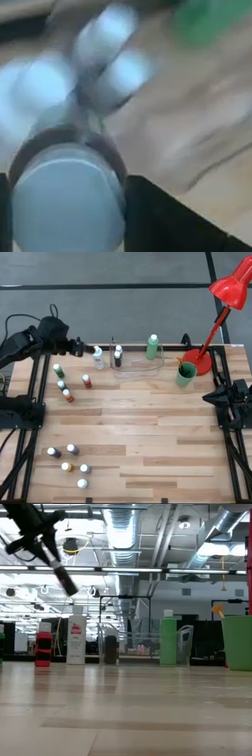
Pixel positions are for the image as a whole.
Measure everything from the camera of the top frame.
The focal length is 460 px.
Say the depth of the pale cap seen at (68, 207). 94 mm
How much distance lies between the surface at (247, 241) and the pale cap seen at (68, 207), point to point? 397 mm
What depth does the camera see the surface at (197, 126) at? 476 mm
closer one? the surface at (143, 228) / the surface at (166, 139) the surface at (143, 228)
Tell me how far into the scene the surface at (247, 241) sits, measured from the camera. 460 mm
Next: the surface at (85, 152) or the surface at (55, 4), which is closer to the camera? the surface at (85, 152)
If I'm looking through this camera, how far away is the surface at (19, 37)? 406 mm
